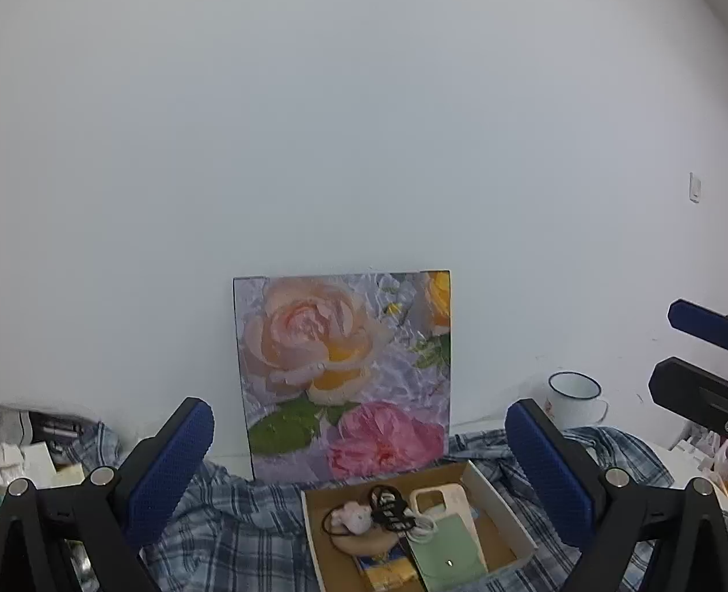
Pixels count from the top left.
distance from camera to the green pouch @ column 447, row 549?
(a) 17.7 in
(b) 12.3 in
b

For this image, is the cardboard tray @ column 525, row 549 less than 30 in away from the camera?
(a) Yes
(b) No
a

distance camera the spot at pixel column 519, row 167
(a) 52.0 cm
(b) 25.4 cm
a

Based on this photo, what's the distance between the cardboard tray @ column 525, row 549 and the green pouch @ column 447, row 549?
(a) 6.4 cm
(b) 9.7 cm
b

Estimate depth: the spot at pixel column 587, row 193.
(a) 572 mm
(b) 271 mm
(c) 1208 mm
a

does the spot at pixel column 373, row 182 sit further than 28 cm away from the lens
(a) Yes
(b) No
a

